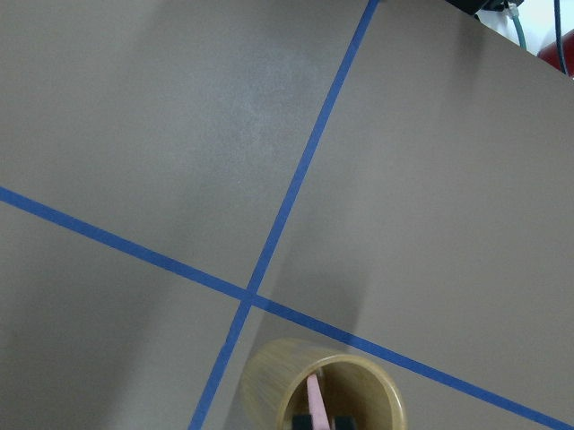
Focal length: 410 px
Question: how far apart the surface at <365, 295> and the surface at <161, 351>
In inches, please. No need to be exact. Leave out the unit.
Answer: 7

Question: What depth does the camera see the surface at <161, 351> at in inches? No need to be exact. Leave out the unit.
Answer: 13

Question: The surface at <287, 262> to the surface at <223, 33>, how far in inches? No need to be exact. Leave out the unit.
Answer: 9

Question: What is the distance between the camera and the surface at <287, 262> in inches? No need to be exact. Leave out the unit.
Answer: 15

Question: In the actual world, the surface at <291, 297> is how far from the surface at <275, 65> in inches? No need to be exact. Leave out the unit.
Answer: 9

